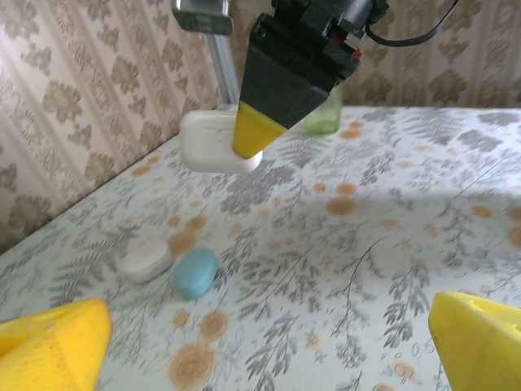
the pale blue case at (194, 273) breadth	5.5 cm
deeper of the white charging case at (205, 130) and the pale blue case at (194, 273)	The pale blue case
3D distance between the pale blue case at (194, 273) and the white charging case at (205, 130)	18.0 cm
